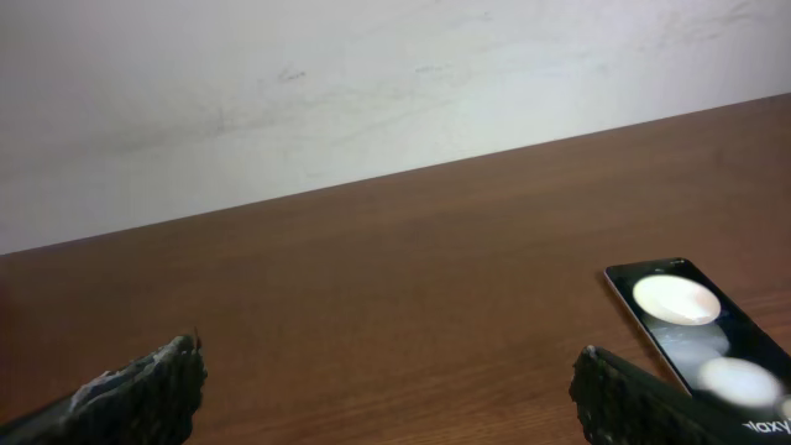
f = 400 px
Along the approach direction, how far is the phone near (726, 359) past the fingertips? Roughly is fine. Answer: About 12 centimeters.
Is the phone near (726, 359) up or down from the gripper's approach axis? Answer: Down.
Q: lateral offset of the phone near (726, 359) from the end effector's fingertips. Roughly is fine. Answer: Right: 22 centimeters.
